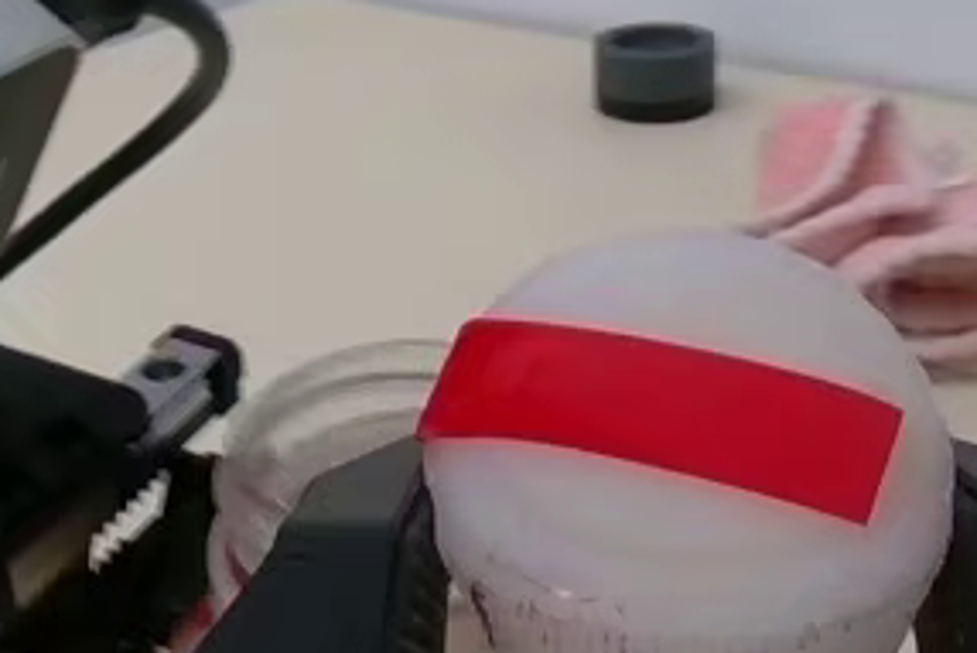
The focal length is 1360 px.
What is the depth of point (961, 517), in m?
0.087
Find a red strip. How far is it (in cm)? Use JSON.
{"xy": [674, 408], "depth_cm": 8.6}
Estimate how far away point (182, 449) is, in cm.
17.9
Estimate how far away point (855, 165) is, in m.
0.508
